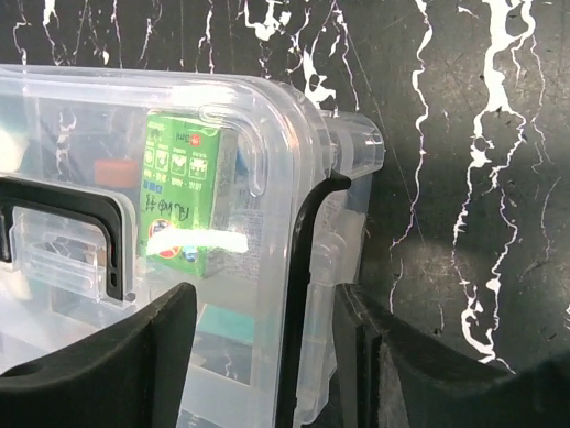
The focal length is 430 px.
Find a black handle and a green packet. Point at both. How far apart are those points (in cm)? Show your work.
Black handle: pixel (303, 232), depth ≈ 13.8 cm
Green packet: pixel (190, 154), depth ≈ 14.8 cm
Offset across the image ≈ 4.7 cm
Depth offset = 14.8 − 13.8 = 1.0 cm
Distance = √(offset across the image² + depth offset²) = √(4.7² + 1.0²) = 4.8 cm
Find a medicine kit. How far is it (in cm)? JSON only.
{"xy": [97, 188], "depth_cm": 17.1}
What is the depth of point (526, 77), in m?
0.208
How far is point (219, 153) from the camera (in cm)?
14.3
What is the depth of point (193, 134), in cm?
14.6
